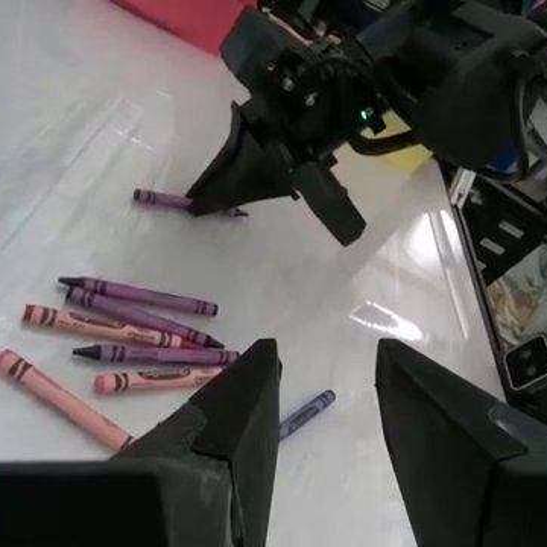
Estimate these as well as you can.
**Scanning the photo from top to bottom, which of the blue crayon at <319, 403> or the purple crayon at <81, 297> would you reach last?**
the blue crayon

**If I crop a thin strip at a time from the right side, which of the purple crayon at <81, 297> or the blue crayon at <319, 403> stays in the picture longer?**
the purple crayon

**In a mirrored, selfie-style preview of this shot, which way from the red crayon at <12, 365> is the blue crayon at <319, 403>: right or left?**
left

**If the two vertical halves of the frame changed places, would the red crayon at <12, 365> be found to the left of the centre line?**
no

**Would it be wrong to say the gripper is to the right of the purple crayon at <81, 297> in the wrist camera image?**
no

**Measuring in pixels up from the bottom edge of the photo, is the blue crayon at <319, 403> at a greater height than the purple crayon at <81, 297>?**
no

